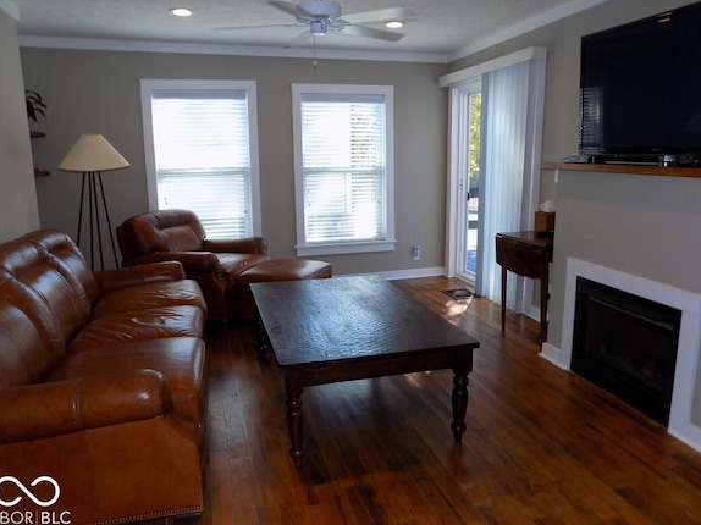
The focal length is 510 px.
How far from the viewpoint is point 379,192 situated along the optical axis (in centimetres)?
549

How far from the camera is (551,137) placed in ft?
12.8

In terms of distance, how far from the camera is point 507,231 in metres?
4.45

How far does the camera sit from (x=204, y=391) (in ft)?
7.21

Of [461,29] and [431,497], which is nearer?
[431,497]

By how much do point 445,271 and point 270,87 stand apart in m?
2.75

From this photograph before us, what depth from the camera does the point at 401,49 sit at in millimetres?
5037

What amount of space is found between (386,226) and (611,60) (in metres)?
3.03

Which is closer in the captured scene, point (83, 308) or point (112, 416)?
point (112, 416)

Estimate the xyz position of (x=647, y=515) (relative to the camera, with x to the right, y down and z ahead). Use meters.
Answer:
(1.13, 0.96, 1.95)

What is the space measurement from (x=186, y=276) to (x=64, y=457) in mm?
2432

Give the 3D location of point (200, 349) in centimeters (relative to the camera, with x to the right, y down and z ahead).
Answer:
(-71, 41, 240)

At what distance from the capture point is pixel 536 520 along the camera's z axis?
1925 millimetres

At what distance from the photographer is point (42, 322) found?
230 cm

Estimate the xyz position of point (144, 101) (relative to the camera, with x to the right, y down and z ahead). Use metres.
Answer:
(-1.88, -1.47, 4.59)

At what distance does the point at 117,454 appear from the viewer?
5.61 feet

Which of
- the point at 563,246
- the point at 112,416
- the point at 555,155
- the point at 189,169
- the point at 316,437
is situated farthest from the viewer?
the point at 189,169

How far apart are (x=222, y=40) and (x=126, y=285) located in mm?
2444

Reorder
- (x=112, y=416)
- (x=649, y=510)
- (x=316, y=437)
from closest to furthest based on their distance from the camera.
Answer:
(x=112, y=416)
(x=649, y=510)
(x=316, y=437)

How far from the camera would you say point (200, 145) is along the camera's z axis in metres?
4.84

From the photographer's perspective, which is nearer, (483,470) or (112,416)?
(112,416)

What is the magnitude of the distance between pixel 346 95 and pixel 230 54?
1.19m

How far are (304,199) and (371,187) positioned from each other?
759 mm
